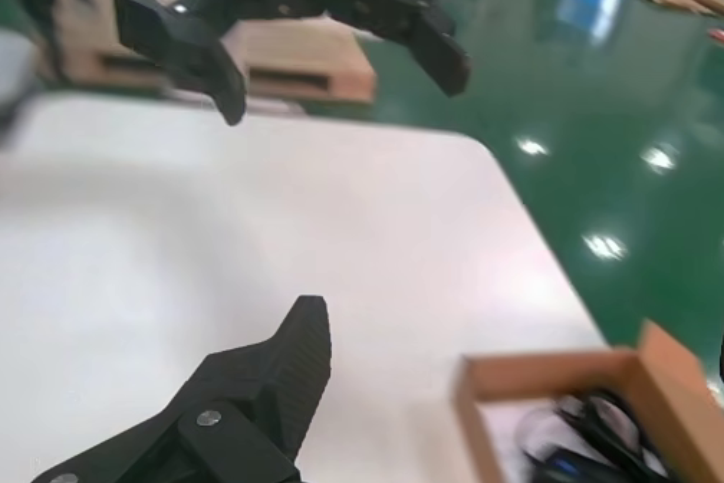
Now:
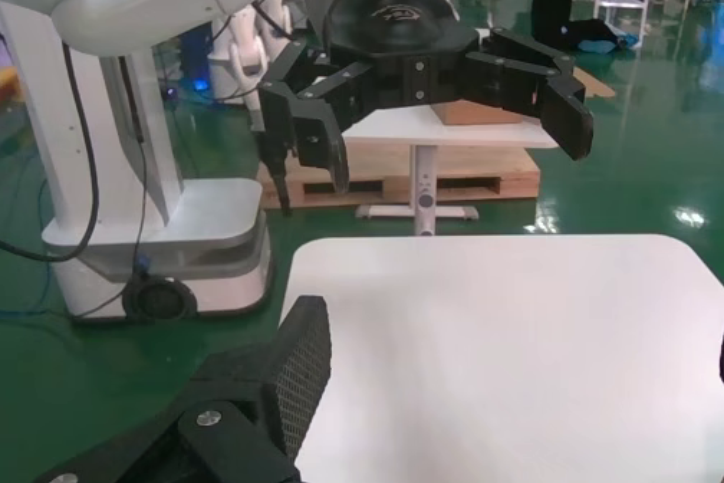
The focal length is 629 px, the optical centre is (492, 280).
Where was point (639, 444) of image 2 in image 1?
[399, 333]
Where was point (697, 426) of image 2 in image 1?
[461, 318]
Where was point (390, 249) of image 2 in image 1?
[157, 116]
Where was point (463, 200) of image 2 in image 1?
[287, 95]
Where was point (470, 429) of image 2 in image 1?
[215, 310]
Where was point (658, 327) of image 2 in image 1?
[442, 222]
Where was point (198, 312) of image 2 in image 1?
out of view
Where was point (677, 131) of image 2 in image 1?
[522, 55]
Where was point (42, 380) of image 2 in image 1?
out of view
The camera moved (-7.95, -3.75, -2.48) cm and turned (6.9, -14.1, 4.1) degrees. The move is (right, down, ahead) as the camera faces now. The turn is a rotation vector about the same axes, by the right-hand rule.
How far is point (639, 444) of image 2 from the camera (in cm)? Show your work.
Match in image 1: (399, 333)
Lens distortion: small
With the camera's turn undone = (399, 333) rotated by (-6.9, 14.1, -4.1) degrees = (561, 411)
Disparity in x = 561 − 639 = -78 px
Pixels from centre = 561 − 492 = 69 px
Depth = (focal length × move right − pixels from centre × move ahead) / disparity = (629 × (-7.95) − 69 × (-2.48)) / (-78) = (-5000.55 − (-171.12)) / (-78) = -4829.43 / (-78) = 61.9 cm
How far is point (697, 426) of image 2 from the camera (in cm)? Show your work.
Match in image 1: (461, 318)
Lens distortion: small
With the camera's turn undone = (461, 318) rotated by (-6.9, 14.1, -4.1) degrees = (624, 393)
Disparity in x = 624 − 697 = -73 px
Pixels from centre = 624 − 492 = 132 px
Depth = (focal length × move right − pixels from centre × move ahead) / disparity = (629 × (-7.95) − 132 × (-2.48)) / (-73) = (-5000.55 − (-327.36)) / (-73) = -4673.19 / (-73) = 64.0 cm
